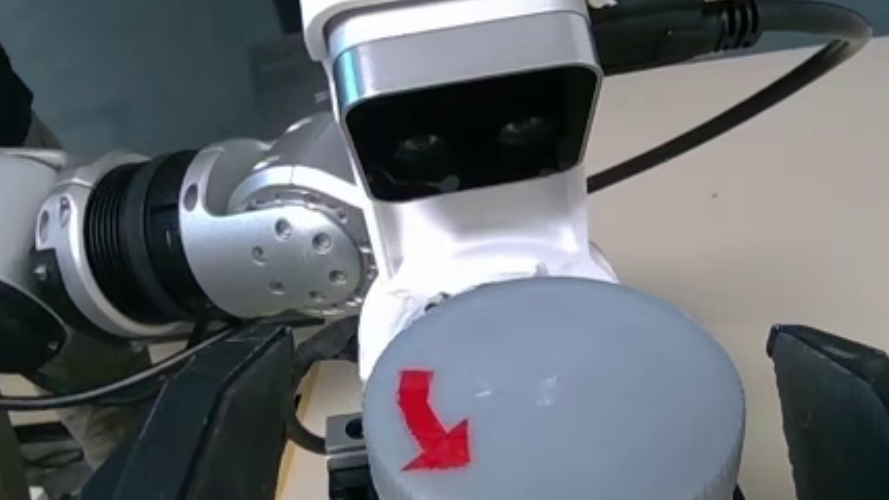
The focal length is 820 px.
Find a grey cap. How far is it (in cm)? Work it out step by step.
Pixel: (554, 417)
Edge pixels: (365, 431), (742, 431)
Size in pixels = 742 - 365 = 377 px
Actual size ~ 4.7 cm
Depth = focal length * actual size / size in pixels = 820 * 4.7 / 377 = 10.2 cm
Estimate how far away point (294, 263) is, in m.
0.24
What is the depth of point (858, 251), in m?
0.44
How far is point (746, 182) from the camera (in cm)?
52.1
